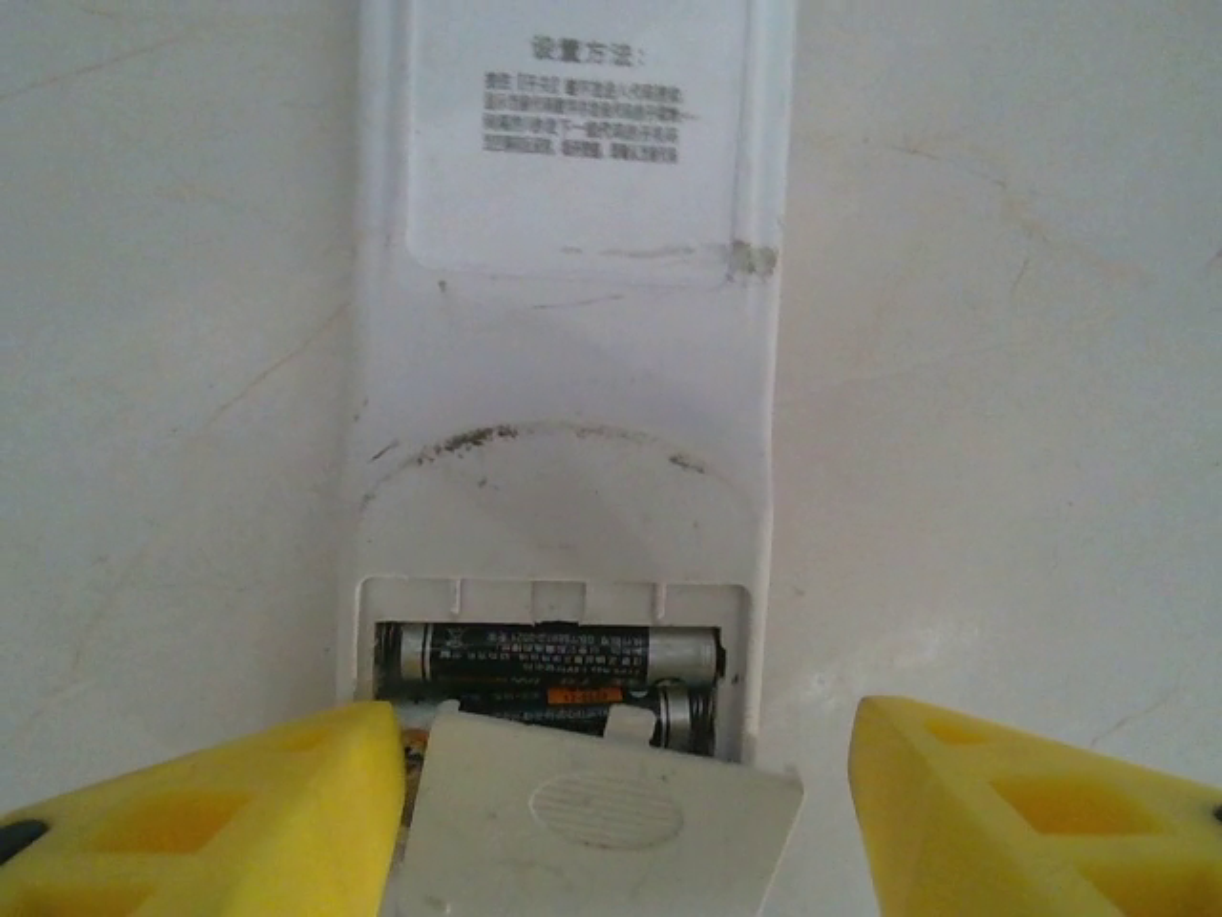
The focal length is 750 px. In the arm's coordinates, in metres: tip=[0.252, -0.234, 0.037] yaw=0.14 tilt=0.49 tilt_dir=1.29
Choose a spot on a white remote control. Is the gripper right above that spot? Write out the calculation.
White remote control: at (573, 440)
Where the gripper would land: (624, 737)
Error right in the picture ≈ -0.006 m
Error up in the picture ≈ 0.037 m
Picture right, in the arm's axes = (cos(yaw), sin(yaw)) = (cos(0.14), sin(0.14)) = (0.990, 0.140)
Picture up, in the arm's axes = (-sin(yaw), cos(yaw)) = (-0.140, 0.990)
Move = error right × picture right + error up × picture up = -0.006 × (0.990, 0.140) + 0.037 × (-0.140, 0.990) = (-0.011, 0.036) m
Goal = tip + move = (0.252, -0.234) + (-0.011, 0.036) = (0.241, -0.198) m
Length of the move = √((-0.011)² + 0.036²) = 0.038 m
Lined up (within 0.02 m)? 0.038 ≥ 0.02, so no
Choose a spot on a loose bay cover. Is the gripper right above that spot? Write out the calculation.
Loose bay cover: at (602, 812)
Where the gripper would land: (624, 737)
Error right in the picture ≈ -0.003 m
Error up in the picture ≈ -0.009 m
Picture right, in the arm's axes = (cos(yaw), sin(yaw)) = (cos(0.14), sin(0.14)) = (0.990, 0.140)
Picture up, in the arm's axes = (-sin(yaw), cos(yaw)) = (-0.140, 0.990)
Move = error right × picture right + error up × picture up = -0.003 × (0.990, 0.140) + (-0.009) × (-0.140, 0.990) = (-0.002, -0.009) m
Goal = tip + move = (0.252, -0.234) + (-0.002, -0.009) = (0.250, -0.243) m
Length of the move = √((-0.002)² + (-0.009)²) = 0.009 m
Lined up (within 0.02 m)? 0.009 < 0.02, so yes
